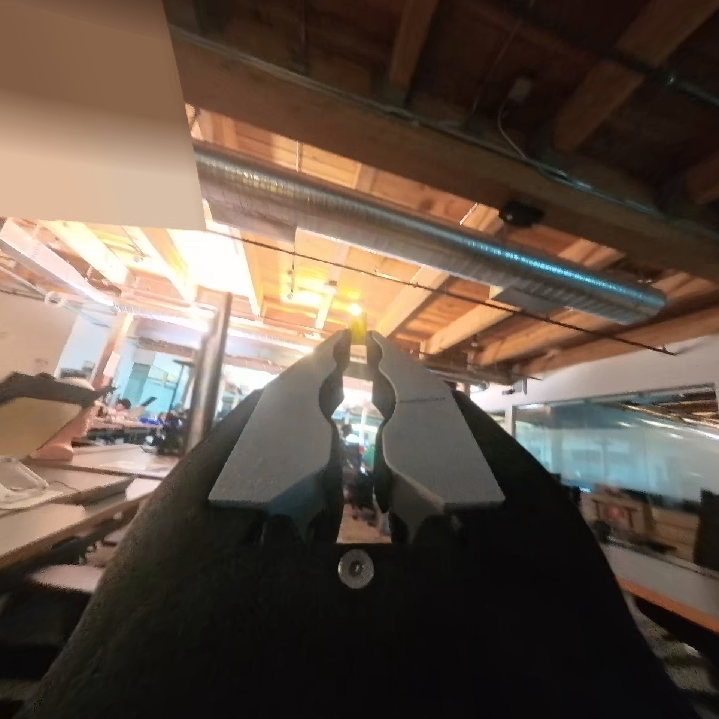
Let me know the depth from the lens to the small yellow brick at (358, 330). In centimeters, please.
13.4

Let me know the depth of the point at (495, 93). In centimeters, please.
212.0

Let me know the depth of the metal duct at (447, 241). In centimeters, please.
245.7

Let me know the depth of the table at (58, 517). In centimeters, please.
81.8

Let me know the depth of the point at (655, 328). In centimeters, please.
456.8

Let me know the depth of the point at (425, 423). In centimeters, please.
8.4

